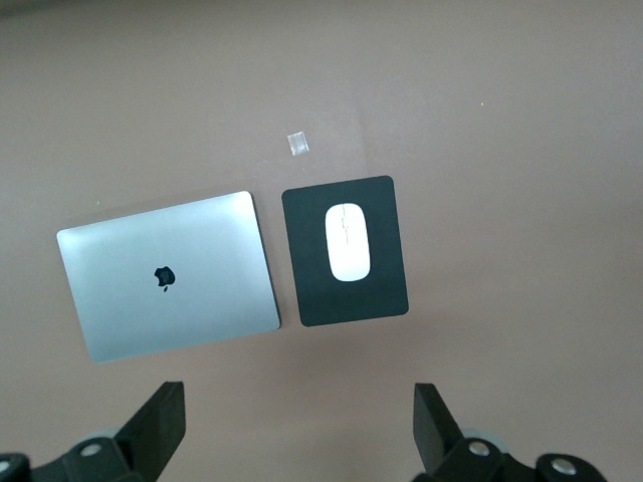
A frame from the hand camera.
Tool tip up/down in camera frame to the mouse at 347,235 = up
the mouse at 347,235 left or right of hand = right
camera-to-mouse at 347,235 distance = 0.57m
